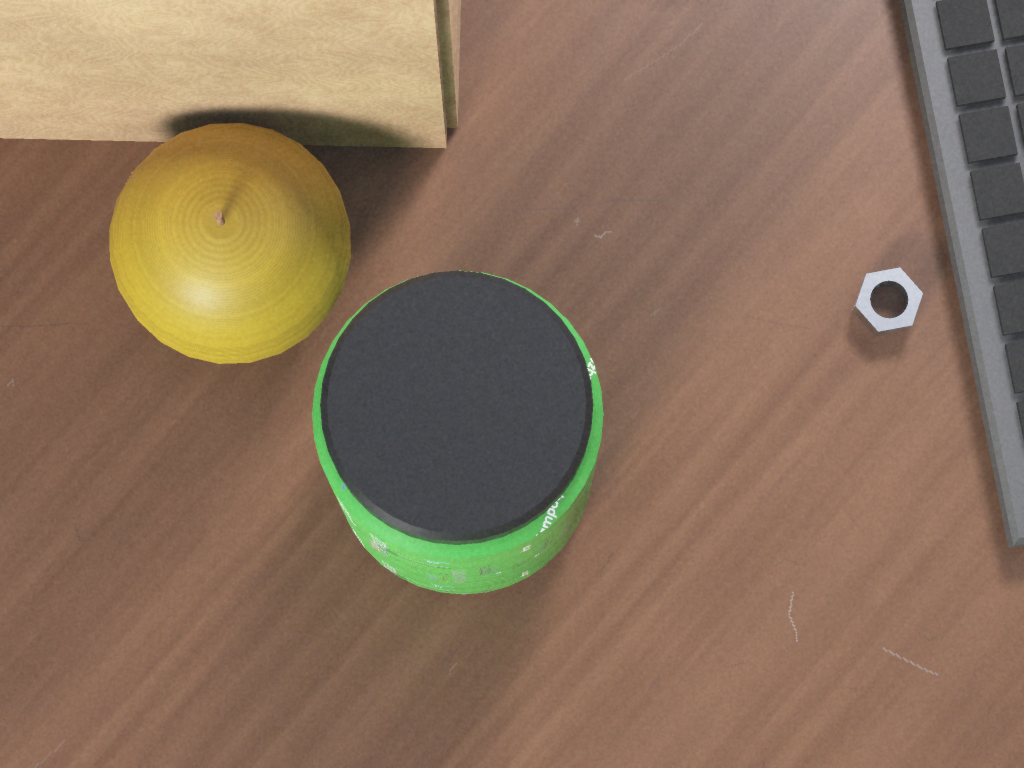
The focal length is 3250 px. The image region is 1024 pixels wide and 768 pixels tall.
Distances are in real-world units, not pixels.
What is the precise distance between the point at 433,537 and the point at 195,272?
14.2cm

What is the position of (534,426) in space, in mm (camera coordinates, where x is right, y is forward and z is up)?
(6, 898, -12)

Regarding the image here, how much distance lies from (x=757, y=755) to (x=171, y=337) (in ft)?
0.75

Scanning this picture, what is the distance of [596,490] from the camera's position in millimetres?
1046

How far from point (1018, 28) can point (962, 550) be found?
0.557 ft

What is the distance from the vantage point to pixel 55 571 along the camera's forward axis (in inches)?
41.03

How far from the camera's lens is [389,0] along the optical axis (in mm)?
880

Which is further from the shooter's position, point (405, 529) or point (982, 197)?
point (982, 197)

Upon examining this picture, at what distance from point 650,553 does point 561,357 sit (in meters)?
0.16

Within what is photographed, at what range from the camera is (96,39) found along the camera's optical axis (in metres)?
0.93

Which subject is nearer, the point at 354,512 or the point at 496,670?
the point at 354,512

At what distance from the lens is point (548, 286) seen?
3.463 feet

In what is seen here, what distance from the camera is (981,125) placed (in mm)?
1046

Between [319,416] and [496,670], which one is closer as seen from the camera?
[319,416]

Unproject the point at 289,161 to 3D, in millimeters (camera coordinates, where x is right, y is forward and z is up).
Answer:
(-69, 1002, 69)

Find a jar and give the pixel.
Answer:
[459, 429]

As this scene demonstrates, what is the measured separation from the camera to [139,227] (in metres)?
0.99

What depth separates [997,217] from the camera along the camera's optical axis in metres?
1.04
